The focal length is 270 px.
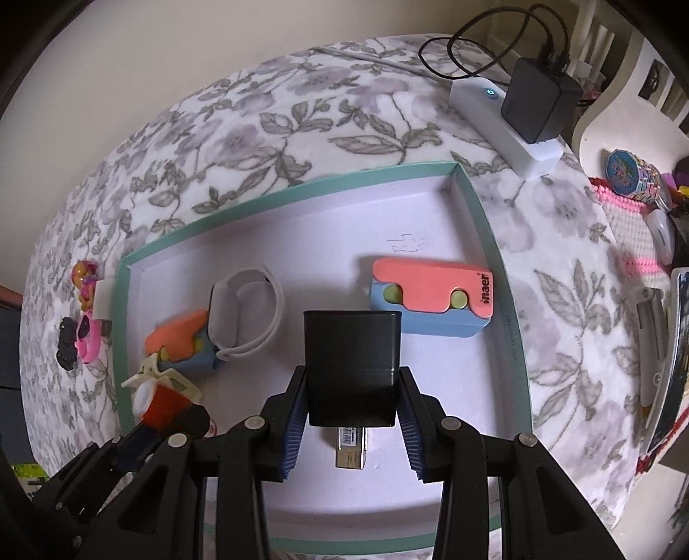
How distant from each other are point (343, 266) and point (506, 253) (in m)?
0.115

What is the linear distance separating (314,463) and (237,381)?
0.076 metres

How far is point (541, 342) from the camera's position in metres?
0.145

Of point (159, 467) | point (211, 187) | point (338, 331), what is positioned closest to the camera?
point (159, 467)

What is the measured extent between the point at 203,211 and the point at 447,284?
213 millimetres

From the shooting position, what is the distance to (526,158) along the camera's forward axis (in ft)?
0.500

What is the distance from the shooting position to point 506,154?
0.170 m

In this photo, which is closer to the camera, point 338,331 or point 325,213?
point 338,331

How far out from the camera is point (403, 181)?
0.163 metres

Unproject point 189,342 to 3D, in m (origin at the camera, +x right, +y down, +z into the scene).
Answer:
(-0.108, 0.027, 0.155)

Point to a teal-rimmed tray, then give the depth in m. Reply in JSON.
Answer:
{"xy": [504, 302], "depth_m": 0.132}

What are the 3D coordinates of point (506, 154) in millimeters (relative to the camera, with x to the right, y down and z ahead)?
(133, -126, 170)

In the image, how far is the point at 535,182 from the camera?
0.550ft

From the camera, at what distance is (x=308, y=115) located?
212mm

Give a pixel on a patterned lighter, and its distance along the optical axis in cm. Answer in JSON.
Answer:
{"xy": [351, 446], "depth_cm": 12.8}

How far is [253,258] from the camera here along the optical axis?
183 mm

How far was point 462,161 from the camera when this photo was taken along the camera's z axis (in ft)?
0.592

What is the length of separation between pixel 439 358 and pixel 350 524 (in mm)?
131

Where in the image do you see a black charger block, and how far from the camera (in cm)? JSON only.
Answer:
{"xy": [351, 366], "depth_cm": 10.7}

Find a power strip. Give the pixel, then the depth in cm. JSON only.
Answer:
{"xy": [504, 125], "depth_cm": 15.3}

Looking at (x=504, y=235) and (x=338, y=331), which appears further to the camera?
(x=504, y=235)
